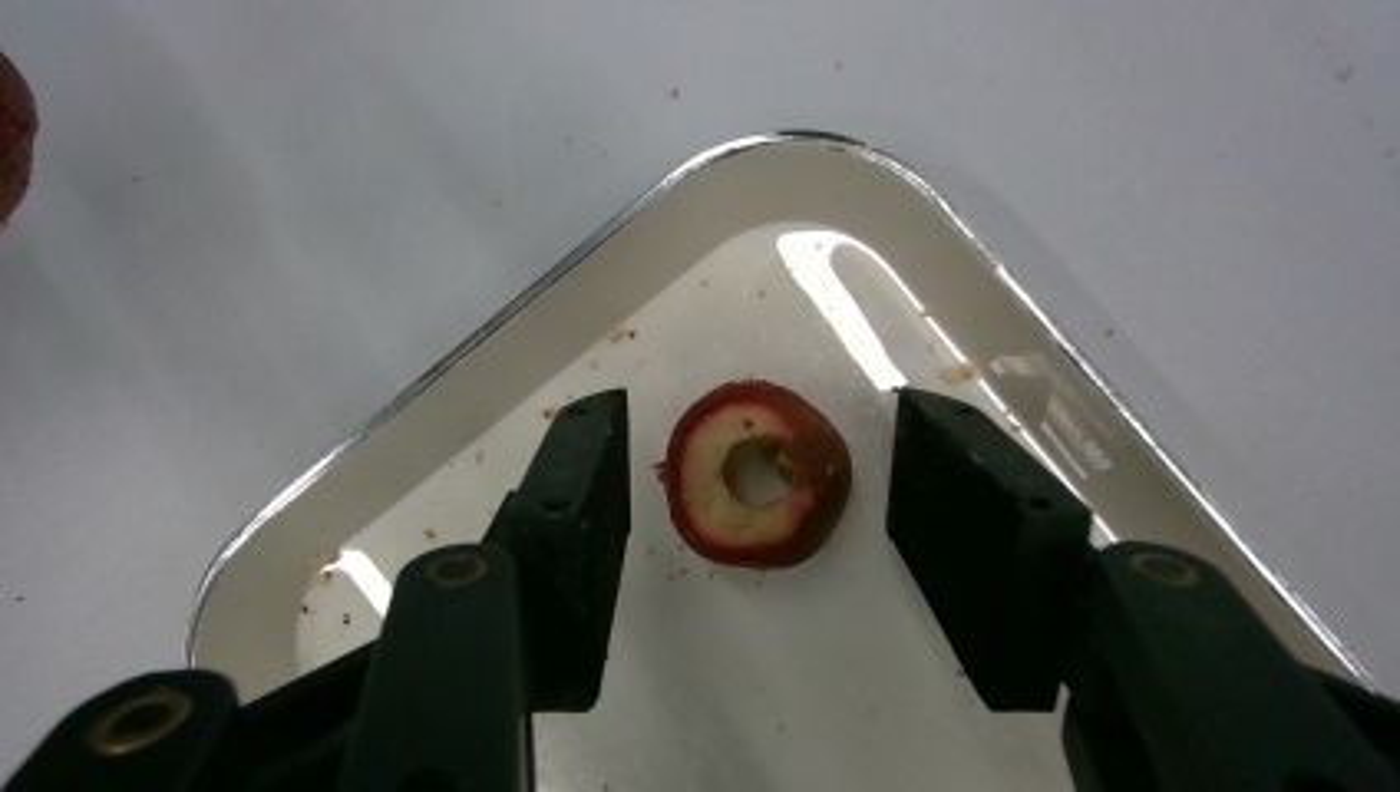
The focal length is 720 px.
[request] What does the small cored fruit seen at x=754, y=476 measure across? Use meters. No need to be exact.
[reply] 0.03 meters
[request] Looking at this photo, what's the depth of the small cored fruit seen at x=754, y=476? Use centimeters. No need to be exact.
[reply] 11 centimeters
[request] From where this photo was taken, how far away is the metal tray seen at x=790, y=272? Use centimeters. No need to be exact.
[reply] 13 centimeters
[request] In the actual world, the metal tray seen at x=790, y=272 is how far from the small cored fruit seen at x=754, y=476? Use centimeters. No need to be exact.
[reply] 4 centimeters
